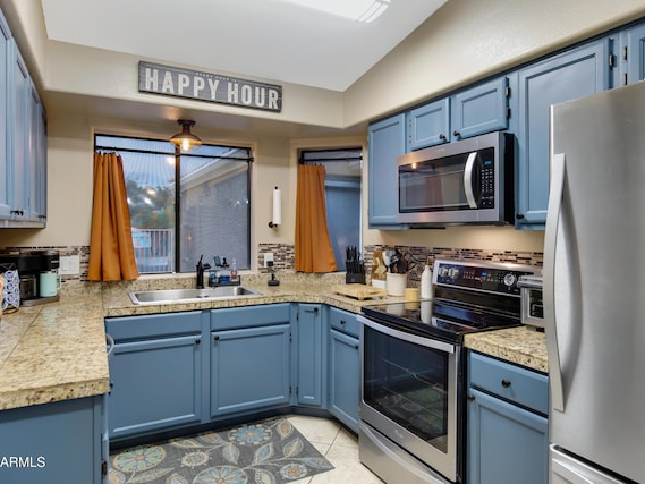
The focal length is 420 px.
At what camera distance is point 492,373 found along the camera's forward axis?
170 centimetres

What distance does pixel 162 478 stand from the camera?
2.27 m

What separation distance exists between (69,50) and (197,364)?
2000 millimetres

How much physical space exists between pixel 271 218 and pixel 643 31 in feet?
8.88

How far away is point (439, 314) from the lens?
2242 mm

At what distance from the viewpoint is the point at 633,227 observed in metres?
1.09

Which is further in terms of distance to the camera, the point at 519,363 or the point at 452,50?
the point at 452,50

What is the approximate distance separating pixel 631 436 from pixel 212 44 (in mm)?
2742

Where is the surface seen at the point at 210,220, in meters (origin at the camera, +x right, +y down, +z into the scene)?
(-0.93, -0.18, 3.51)

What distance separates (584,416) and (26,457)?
1.58m

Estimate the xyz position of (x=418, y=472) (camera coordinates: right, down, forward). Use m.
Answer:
(0.46, 1.09, 2.00)

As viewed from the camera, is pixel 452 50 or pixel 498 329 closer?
pixel 498 329

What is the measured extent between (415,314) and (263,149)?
2.07 metres

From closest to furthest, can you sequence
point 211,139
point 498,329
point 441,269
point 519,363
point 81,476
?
1. point 81,476
2. point 519,363
3. point 498,329
4. point 441,269
5. point 211,139

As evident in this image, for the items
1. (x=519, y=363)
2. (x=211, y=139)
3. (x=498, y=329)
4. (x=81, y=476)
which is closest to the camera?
(x=81, y=476)

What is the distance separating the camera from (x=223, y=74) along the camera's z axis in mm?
2860

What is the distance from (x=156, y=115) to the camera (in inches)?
117

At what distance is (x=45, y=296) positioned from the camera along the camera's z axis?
2586mm

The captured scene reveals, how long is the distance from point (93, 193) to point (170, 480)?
197 cm

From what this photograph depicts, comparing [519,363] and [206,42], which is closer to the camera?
[519,363]

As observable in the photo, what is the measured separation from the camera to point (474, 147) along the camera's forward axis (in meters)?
2.15

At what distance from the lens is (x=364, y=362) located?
247cm

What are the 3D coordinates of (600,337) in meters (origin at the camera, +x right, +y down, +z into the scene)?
(0.77, 0.26, 1.16)
